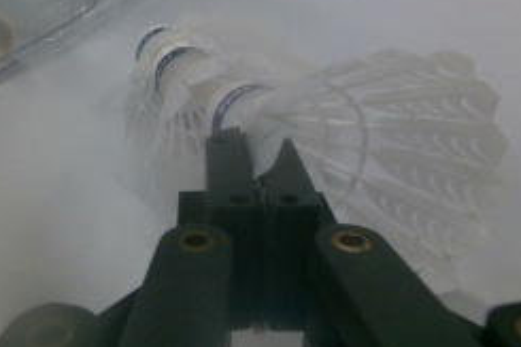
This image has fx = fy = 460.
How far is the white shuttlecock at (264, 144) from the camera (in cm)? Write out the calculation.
Real span ≈ 13.4 cm
Edge pixels: (128, 132), (497, 166)
Apparent span = √((497 - 128)² + (166 - 132)²) = 371 px
Depth = focal length · real span / apparent span = 460 · 13.4 / 371 = 16.6 cm
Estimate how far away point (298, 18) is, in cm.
22.9
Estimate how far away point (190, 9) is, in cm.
25.8
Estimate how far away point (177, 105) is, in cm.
17.1
